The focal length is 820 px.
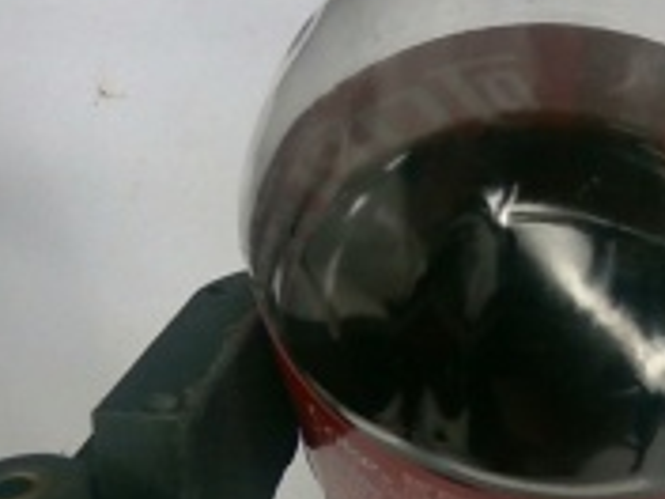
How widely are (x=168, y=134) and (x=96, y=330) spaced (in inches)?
2.93

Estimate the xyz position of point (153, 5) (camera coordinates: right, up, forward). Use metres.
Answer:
(-0.065, 0.091, 0.322)

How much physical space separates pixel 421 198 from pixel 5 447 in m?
0.179

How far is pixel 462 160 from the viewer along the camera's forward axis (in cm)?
7.0

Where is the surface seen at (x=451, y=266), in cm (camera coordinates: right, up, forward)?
(1.0, -0.1, 6.9)

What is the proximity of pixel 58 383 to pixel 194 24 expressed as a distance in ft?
0.479

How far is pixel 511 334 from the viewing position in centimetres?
6.6

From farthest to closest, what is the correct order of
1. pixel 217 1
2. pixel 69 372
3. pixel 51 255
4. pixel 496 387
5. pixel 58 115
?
pixel 217 1
pixel 58 115
pixel 51 255
pixel 69 372
pixel 496 387

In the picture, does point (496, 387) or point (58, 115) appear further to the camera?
point (58, 115)

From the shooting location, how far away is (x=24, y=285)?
0.250 m

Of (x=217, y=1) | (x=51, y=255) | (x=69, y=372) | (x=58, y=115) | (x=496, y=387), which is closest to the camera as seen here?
(x=496, y=387)

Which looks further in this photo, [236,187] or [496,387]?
[236,187]

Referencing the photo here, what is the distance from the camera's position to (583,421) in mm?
65

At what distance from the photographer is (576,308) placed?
6.5 cm

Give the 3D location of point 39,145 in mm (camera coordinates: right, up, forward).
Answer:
(-93, 33, 284)

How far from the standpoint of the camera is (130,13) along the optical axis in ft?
1.051

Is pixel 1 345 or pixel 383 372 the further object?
pixel 1 345

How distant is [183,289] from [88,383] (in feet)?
0.115

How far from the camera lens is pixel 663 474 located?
0.065 m

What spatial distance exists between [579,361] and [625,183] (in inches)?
0.61

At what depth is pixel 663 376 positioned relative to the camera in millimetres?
64

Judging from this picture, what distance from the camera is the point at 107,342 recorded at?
0.763ft
